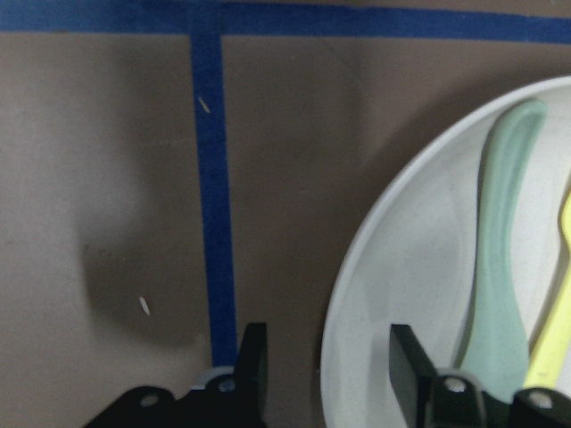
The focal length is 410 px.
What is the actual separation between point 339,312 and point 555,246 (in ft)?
0.369

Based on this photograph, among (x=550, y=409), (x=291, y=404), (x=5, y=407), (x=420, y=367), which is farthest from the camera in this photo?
(x=291, y=404)

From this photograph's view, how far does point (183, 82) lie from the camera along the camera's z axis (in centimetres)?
13.8

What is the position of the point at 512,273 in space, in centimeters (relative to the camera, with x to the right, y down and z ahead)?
(10.2, 2.7, 18.8)

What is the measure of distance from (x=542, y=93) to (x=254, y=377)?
15.2cm

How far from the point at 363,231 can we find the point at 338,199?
0.017 meters

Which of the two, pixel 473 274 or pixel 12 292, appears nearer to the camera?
pixel 12 292

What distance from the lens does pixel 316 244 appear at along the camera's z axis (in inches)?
6.55

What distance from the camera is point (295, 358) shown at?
0.177 m

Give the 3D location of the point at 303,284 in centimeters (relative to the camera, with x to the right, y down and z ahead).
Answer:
(0.6, 2.9, 16.9)

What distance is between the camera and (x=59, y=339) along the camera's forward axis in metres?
0.147

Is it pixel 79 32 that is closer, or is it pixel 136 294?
pixel 79 32

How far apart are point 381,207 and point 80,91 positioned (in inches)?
4.35

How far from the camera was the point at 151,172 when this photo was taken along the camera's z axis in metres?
0.142

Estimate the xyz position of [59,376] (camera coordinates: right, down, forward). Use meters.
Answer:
(-0.084, 0.060, 0.150)

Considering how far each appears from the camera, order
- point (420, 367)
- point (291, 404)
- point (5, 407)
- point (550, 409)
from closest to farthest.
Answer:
point (550, 409), point (420, 367), point (5, 407), point (291, 404)

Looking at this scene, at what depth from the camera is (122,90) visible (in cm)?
13.4

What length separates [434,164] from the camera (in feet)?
0.541

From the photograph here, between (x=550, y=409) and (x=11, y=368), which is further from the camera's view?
(x=11, y=368)

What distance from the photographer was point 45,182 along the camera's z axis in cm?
13.4

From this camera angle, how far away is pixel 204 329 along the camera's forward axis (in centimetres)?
16.2

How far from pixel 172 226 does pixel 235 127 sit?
4.2cm

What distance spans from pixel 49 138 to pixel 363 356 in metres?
0.141
